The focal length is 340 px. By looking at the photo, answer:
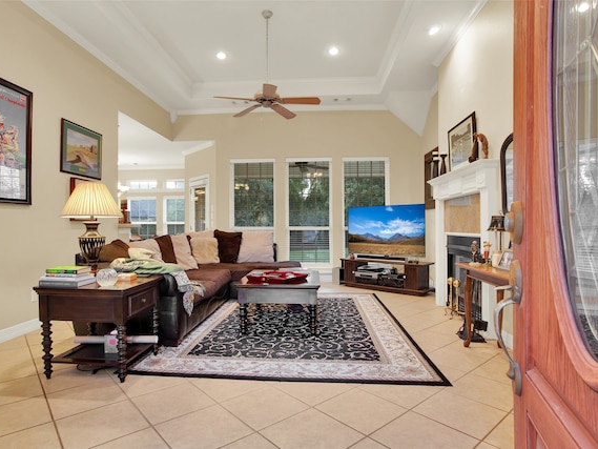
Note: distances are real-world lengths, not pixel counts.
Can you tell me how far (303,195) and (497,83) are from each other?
3.99 metres

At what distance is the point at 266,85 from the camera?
376cm

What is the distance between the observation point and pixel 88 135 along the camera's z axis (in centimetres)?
413

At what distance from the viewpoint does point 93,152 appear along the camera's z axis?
4214 millimetres

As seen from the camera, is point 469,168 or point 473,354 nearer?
point 473,354

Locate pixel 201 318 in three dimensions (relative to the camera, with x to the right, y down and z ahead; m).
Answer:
(-0.98, 0.93, 3.33)

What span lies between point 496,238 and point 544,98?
2.89 meters

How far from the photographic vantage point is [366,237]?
19.1 ft

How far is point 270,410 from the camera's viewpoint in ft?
6.09

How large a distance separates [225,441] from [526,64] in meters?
1.81

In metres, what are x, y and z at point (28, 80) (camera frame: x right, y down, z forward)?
(-2.67, -1.42, 3.25)

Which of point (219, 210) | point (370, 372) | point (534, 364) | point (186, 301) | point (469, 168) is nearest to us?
point (534, 364)

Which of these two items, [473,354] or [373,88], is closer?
[473,354]

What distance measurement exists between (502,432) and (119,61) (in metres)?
5.54

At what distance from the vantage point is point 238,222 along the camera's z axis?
6715 mm

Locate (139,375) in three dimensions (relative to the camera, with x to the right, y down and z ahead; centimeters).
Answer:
(-108, 102, 225)

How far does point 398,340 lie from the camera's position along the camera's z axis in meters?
2.99

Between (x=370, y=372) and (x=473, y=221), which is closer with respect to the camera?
(x=370, y=372)

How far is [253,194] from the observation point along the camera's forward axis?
6704 mm

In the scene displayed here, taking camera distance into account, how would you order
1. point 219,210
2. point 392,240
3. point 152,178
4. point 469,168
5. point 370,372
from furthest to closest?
point 152,178 → point 219,210 → point 392,240 → point 469,168 → point 370,372

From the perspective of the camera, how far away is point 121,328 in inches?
83.3

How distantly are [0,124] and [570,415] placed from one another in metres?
4.06

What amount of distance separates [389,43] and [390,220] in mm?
2592
